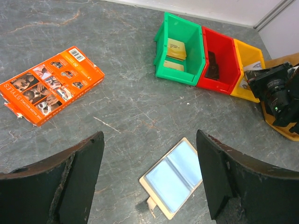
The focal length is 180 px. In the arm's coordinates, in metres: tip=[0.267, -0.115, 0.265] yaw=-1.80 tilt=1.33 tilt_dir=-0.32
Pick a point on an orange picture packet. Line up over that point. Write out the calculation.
Orange picture packet: pixel (47, 84)
Where the gripper would land: (105, 174)
Error right in the picture: about -0.138 m
Error up in the picture: about 0.164 m
Picture right, in the arm's axes = (cos(yaw), sin(yaw)) = (cos(-1.80), sin(-1.80)) = (-0.227, -0.974)
Picture up, in the arm's axes = (-sin(yaw), cos(yaw)) = (0.974, -0.227)
Move = error right * picture right + error up * picture up = -0.138 * (-0.227, -0.974) + 0.164 * (0.974, -0.227) = (0.191, 0.097) m
Target = tip + move = (0.267, -0.115) + (0.191, 0.097) = (0.458, -0.018) m
Distance to move = sqrt(0.191^2 + 0.097^2) = 0.214 m
Lined up before the move (within 0.02 m)? 0.214 >= 0.02, so no
